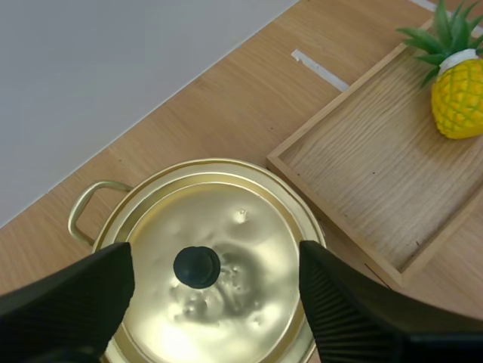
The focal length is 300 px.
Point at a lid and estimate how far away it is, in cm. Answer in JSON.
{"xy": [235, 311], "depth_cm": 19.1}
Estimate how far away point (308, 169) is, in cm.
29.1
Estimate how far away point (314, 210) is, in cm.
27.3
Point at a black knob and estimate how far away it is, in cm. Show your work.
Location: (197, 264)
Endpoints: (196, 246), (196, 288)
Apparent span = 288 - 246 = 42 px
True span ≈ 2.6 cm
Distance = focal length × true span / apparent span = 300 × 2.6 / 42 = 18.6 cm
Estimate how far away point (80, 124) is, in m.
0.294
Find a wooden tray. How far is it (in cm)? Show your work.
Location: (371, 164)
Endpoints: (332, 101), (458, 226)
Apparent span = √((458 - 332)² + (226 - 101)²) = 177 px
True span ≈ 15.8 cm
Distance = focal length × true span / apparent span = 300 × 15.8 / 177 = 26.8 cm
